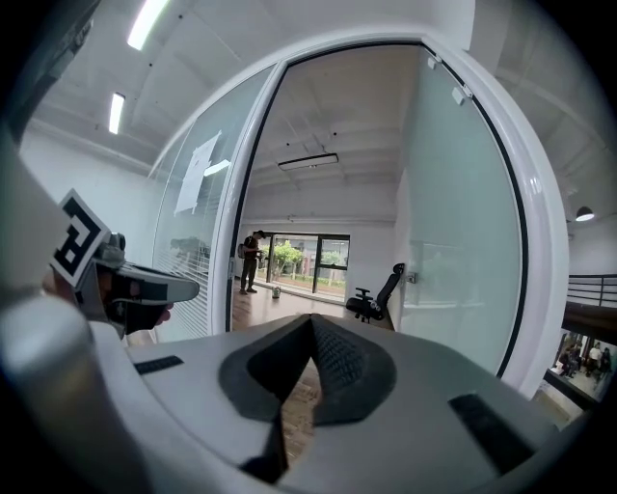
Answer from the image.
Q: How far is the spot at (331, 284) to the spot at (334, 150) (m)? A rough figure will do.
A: Around 3.2 m
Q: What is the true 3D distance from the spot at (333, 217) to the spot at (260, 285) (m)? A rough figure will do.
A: Around 3.1 m
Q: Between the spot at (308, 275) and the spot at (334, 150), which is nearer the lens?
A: The spot at (334, 150)
